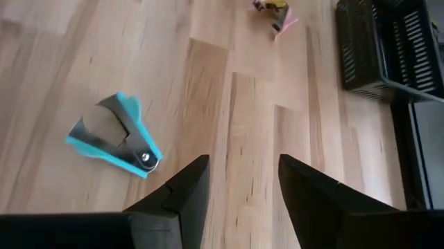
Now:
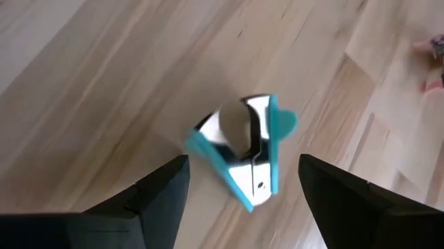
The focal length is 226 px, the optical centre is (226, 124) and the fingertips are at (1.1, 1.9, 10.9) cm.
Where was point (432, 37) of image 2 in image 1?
[253, 0]
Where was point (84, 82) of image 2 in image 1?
out of view
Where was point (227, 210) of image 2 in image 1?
[133, 185]
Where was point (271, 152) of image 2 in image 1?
[140, 131]
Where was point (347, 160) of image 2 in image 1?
[225, 114]
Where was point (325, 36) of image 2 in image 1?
[167, 32]
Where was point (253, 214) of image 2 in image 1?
[150, 179]
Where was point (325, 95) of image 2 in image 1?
[184, 74]
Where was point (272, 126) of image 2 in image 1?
[128, 112]
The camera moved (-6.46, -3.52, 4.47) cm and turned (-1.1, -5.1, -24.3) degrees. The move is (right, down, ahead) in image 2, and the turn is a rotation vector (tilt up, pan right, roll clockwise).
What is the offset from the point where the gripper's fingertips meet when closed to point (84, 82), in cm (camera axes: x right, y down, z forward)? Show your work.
Match in image 1: out of view, so can't triangulate
Estimated depth ≈ 9.9 cm
Right of the camera = (x - centre x) × depth / focal length = (84 - 226) × 9.9 / 226 = -6.2 cm
Down from the camera = (y - centre y) × depth / focal length = (82 - 124) × 9.9 / 226 = -1.8 cm
Offset = (right, down, depth) - fingertips = (-6.2, -1.8, 9.9) - (1.1, 1.9, 10.9) = (-7.3, -3.7, -1.0) cm
Between the fingers? no
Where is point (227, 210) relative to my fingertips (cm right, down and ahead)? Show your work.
Match in image 1: (133, 185)
Lens distortion: small
With the camera's turn undone = (133, 185) rotated by (1.1, 5.1, 24.3) degrees = (140, 141)
Parallax in x = 140 - 227 = -87 px
Pixels from centre = 140 - 226 = -86 px
Depth = (focal length × move right - pixels from centre × move ahead) / parallax = (226 × (-6.46) - (-86) × 4.47) / (-87) = (-1459.96 - (-384.42)) / (-87) = -1075.54 / (-87) = 12.4 cm
Right of the camera = (x - centre x) × depth / focal length = (227 - 226) × 12.4 / 226 = 0.1 cm
Down from the camera = (y - centre y) × depth / focal length = (210 - 124) × 12.4 / 226 = 4.7 cm
Offset = (right, down, depth) - fingertips = (0.1, 4.7, 12.4) - (1.1, 1.9, 10.9) = (-1.0, 2.8, 1.5) cm
Between the fingers? no
